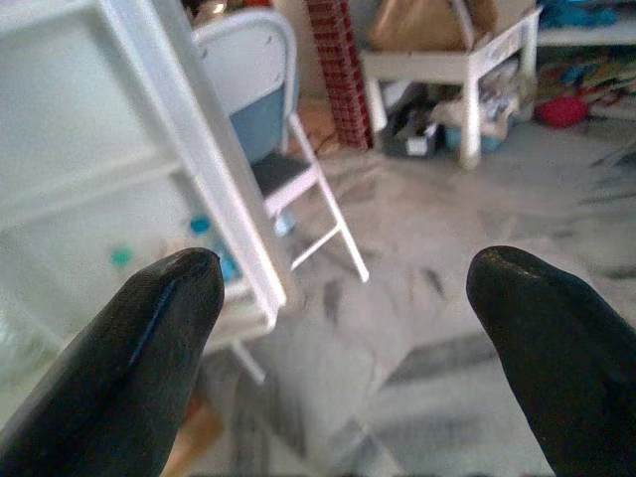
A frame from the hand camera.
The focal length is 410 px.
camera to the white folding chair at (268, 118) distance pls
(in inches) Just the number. 35.9
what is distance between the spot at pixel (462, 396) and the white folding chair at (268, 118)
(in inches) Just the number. 28.9
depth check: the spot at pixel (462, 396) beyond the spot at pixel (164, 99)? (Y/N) Y
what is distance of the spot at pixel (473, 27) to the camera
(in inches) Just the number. 49.0
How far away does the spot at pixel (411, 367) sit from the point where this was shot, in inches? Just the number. 36.1
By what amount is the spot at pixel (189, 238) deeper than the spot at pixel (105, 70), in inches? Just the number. 6.8
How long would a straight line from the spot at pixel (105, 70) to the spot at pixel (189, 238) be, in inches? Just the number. 10.7
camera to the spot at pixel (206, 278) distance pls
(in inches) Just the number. 3.6
